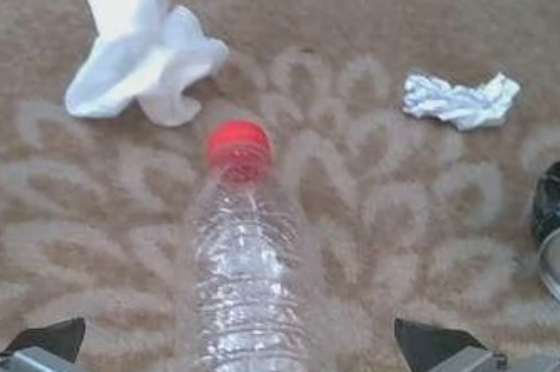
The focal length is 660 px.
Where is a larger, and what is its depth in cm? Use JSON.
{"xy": [137, 49], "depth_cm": 37.6}
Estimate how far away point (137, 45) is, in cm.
37.7
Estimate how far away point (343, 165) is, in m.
0.380
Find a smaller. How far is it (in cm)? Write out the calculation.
Position in the image: (460, 99)
Edge pixels: (403, 103), (513, 101)
Size in the image = sqrt((513 - 403)^2 + (103 - 101)^2) = 110 px
Physical size ≈ 6.6 cm
Depth = focal length * physical size / size in the image = 660 * 6.6 / 110 = 39.6 cm
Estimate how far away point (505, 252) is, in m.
0.344
